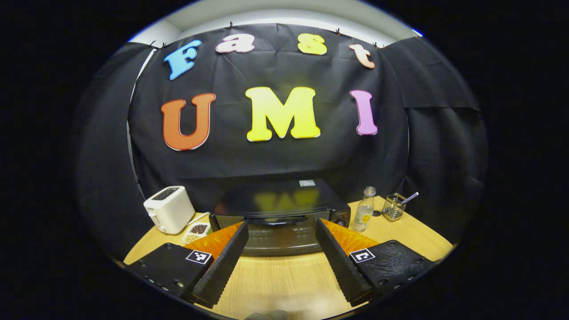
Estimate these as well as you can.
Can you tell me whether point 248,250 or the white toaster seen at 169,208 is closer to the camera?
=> point 248,250
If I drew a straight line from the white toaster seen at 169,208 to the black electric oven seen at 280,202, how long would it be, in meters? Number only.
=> 0.419
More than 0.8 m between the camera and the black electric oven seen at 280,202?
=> No.
